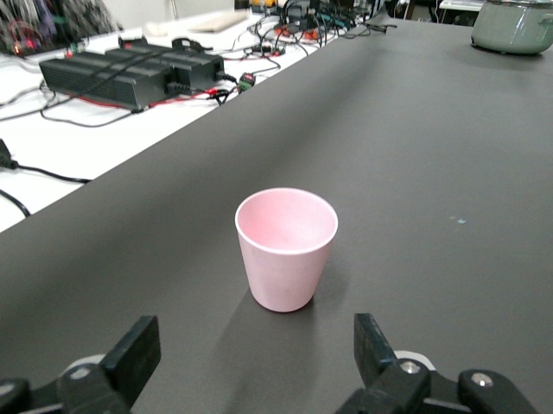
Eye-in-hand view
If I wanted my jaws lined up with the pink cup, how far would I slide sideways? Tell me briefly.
Close to 0.017 m to the right.
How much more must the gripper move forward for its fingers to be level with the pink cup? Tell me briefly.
Around 0.126 m forward.
